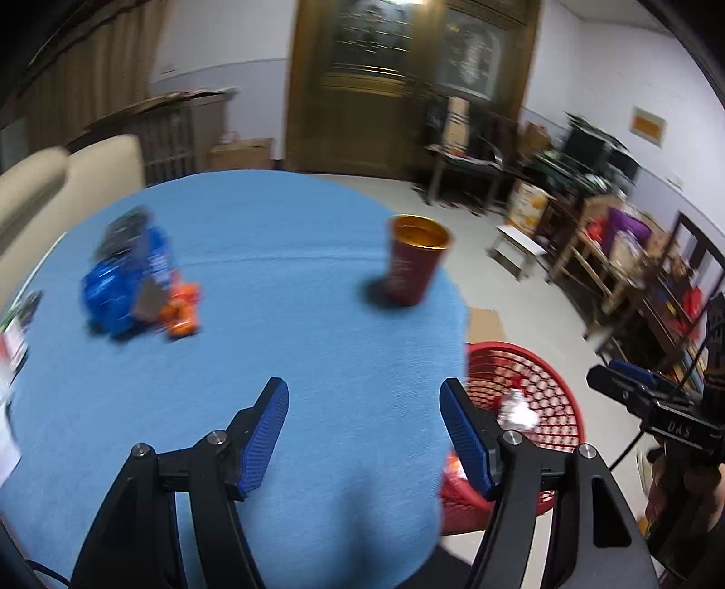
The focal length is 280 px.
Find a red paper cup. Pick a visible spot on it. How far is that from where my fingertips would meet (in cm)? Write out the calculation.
Where the fingertips would meet: at (360, 384), depth ≈ 13.1 cm
Red paper cup: at (419, 256), depth ≈ 26.6 cm
Forward = object depth − fingertip depth = 26.6 − 13.1 = 13.5 cm
Right of the fingertips ≈ 5.8 cm
Down from the fingertips ≈ -8.8 cm
Distance = √(forward² + right² + down²) = √(13.5² + 5.8² + (-8.8)²) = 17.1 cm
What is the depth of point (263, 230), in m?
0.403
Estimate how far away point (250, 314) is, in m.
0.280
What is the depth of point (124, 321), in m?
0.215
